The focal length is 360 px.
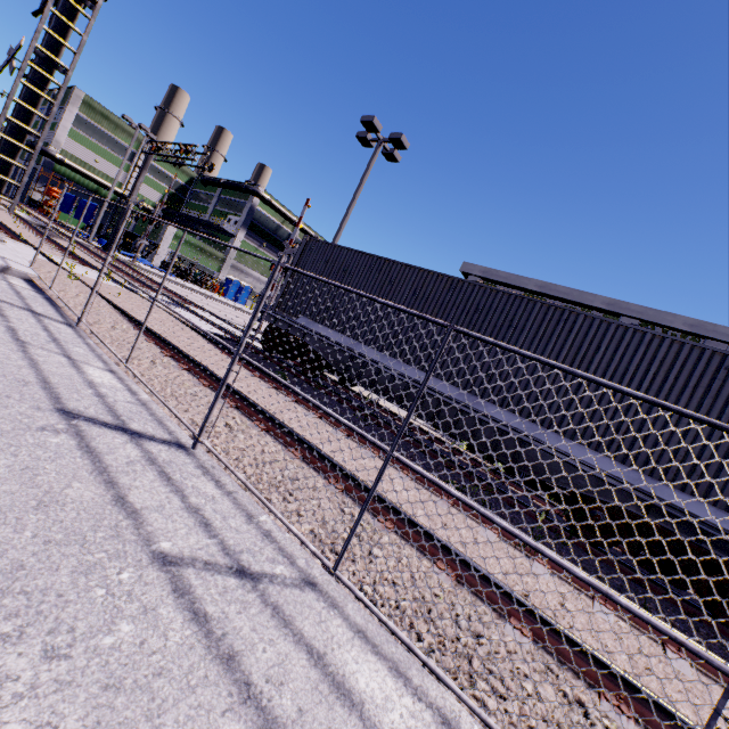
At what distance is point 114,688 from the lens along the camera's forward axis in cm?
156

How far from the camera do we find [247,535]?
2949 mm

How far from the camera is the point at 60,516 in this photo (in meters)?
2.29

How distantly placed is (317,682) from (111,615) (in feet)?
3.74

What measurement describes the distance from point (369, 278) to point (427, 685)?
8.93 meters

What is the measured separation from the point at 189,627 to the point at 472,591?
2457 millimetres

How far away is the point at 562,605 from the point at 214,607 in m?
3.74

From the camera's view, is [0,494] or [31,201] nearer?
[0,494]

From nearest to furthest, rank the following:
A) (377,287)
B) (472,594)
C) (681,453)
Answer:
(472,594) < (681,453) < (377,287)

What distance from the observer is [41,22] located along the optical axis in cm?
895

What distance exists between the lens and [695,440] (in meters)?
5.93

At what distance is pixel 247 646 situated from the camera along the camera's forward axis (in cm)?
203

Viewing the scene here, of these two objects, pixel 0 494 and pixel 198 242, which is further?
pixel 198 242

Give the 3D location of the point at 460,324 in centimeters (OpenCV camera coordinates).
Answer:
(222, -93, 840)

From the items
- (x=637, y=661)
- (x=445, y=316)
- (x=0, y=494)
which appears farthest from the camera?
(x=445, y=316)

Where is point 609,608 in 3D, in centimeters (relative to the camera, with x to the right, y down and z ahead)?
(291, 289, 432)

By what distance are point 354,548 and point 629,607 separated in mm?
2057

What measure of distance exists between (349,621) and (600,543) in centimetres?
586

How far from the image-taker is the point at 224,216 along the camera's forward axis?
50125mm

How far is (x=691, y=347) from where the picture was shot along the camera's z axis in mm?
6184

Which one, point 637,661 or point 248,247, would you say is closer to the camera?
point 637,661

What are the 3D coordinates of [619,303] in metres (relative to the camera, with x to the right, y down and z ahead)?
(14.98, -3.59, 21.45)

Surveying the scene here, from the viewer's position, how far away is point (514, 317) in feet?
25.6
